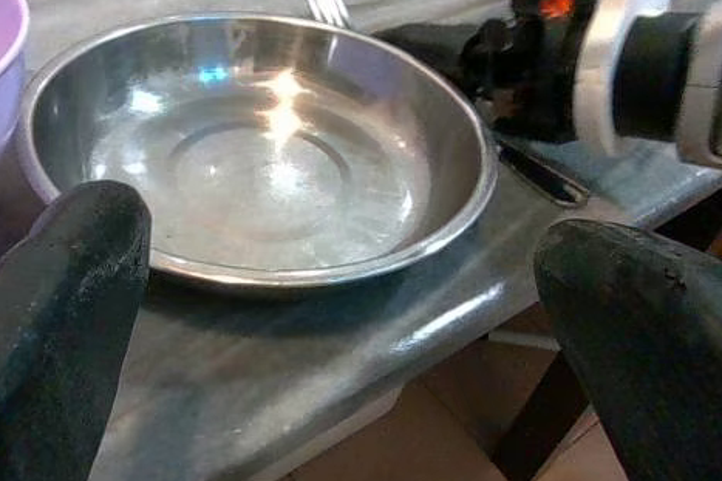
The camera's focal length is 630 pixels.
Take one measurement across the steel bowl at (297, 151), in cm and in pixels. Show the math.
Physical size ≈ 15.0 cm
Edges: (19, 151), (492, 151)
Apparent size = 492 − 19 = 473 px
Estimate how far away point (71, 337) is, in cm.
6.9
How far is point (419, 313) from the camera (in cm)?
19.1
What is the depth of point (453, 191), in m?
0.218
